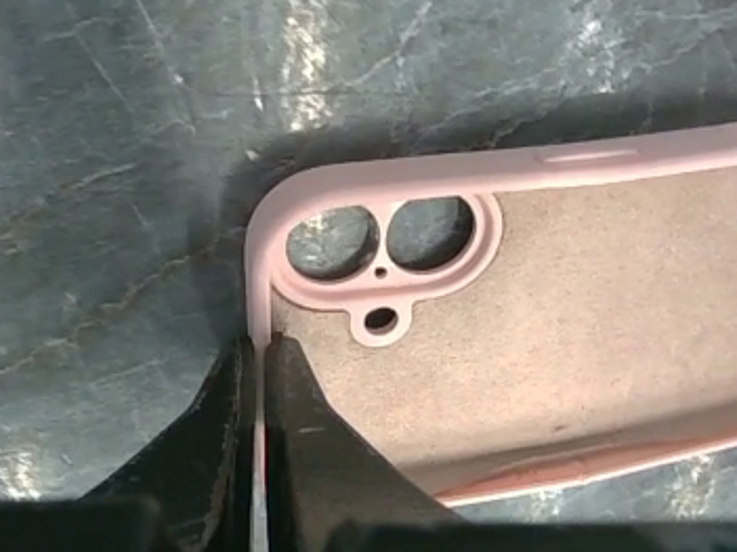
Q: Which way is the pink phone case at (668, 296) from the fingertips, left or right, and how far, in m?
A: 0.082 m right
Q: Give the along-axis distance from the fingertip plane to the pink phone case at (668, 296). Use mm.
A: 19 mm
